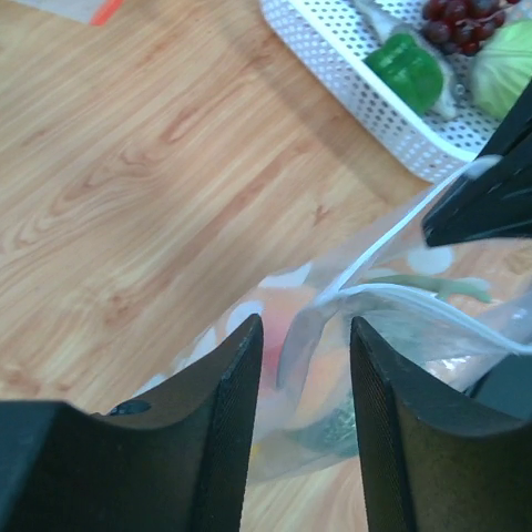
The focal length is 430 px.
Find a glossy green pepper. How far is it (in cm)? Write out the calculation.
Location: (401, 63)
Opposite edges: (391, 89), (427, 53)
Size in pixels = sqrt((427 - 391)**2 + (89 - 53)**2) = 51 px
Actual size ~ 4.1 cm
Distance from the camera = focal length * actual size / size in pixels = 430 * 4.1 / 51 = 34.6 cm
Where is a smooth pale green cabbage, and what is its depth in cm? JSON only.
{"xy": [509, 60], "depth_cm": 40.5}
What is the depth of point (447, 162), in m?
0.380
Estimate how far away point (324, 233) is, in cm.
40.6
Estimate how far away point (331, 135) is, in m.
0.440
